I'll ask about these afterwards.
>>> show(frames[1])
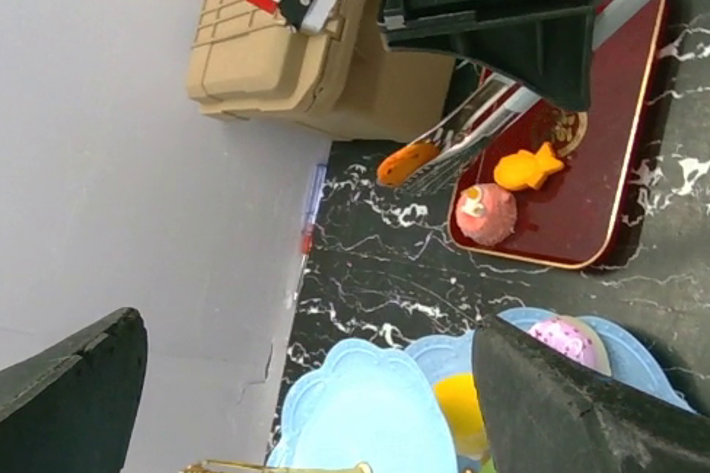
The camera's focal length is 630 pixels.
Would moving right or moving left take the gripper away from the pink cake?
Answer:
left
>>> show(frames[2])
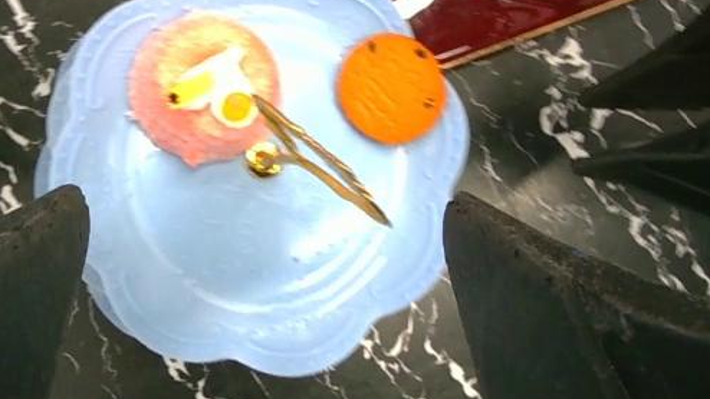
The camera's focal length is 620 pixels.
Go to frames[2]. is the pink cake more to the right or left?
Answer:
left
